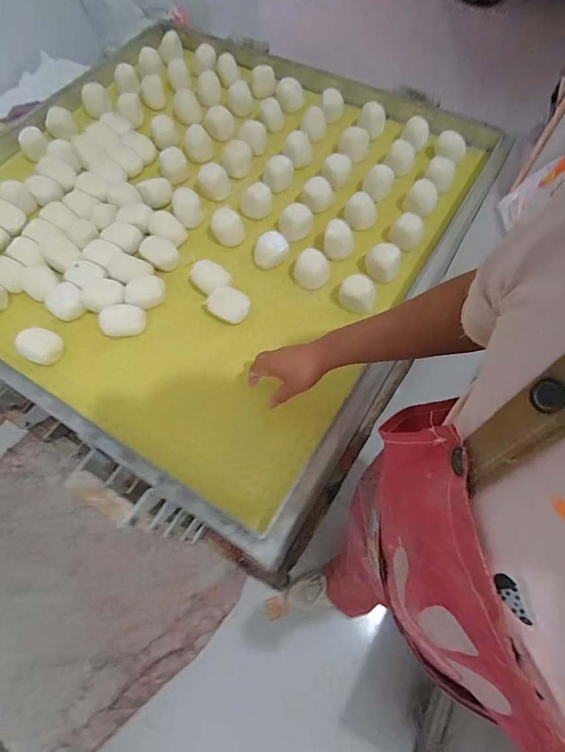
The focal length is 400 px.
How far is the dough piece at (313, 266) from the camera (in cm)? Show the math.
Opposite edges: (311, 248), (311, 290)
Physical span: about 7.9 cm
Apparent span = 290 - 248 = 42 px
Distance = focal length * physical span / apparent span = 400 * 7.9 / 42 = 75.2 cm
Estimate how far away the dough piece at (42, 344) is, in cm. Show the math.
Opposite edges: (14, 346), (64, 346)
Physical span: about 8.5 cm
Apparent span = 64 - 14 = 50 px
Distance = focal length * physical span / apparent span = 400 * 8.5 / 50 = 68.0 cm
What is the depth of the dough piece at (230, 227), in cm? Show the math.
Opposite edges: (228, 207), (228, 247)
Physical span: about 8.0 cm
Apparent span = 247 - 207 = 40 px
Distance = focal length * physical span / apparent span = 400 * 8.0 / 40 = 80.0 cm
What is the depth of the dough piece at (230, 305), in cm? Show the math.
Opposite edges: (208, 295), (247, 316)
Physical span: about 8.0 cm
Apparent span = sqrt((247 - 208)^2 + (316 - 295)^2) = 44 px
Distance = focal length * physical span / apparent span = 400 * 8.0 / 44 = 72.7 cm
